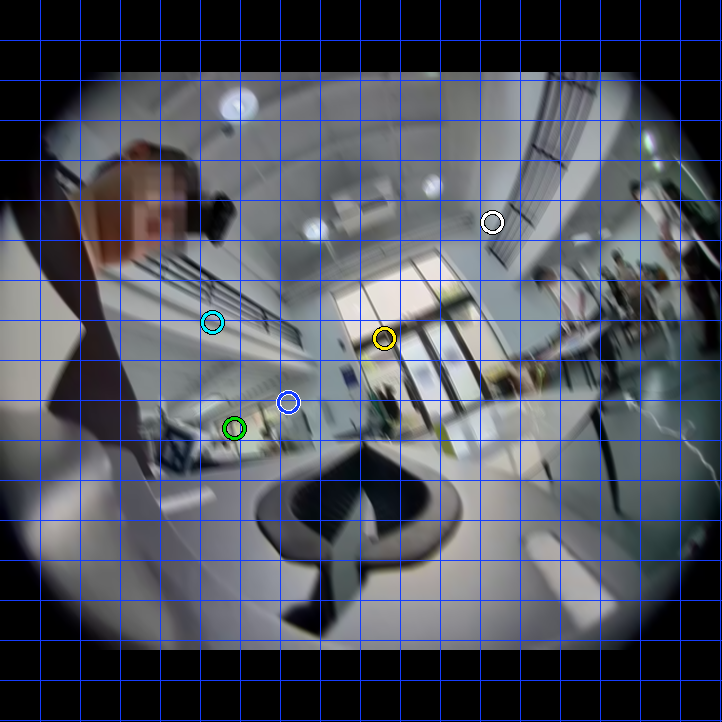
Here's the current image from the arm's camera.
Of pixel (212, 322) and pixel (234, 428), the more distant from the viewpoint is pixel (234, 428).
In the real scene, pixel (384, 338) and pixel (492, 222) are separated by 4.27 meters, point to point.
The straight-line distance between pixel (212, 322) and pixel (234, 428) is 4.70 meters.
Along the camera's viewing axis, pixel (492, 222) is 3.08 meters out.
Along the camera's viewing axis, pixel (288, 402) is 4.03 meters out.
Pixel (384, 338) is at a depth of 4.15 meters.
